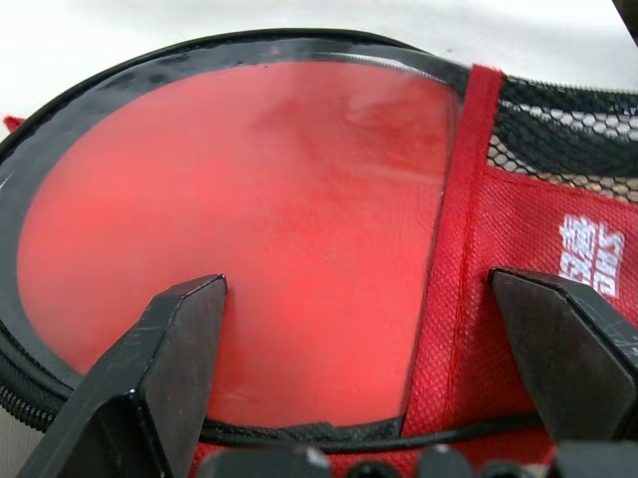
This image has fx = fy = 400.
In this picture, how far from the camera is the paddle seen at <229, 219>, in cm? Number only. 11.6
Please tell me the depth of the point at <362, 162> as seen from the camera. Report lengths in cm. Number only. 13.0
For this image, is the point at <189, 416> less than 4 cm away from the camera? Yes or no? No.
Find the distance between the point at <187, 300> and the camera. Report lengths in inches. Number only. 3.1
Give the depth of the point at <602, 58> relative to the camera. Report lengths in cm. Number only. 18.7
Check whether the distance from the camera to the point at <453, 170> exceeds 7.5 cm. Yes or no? Yes.
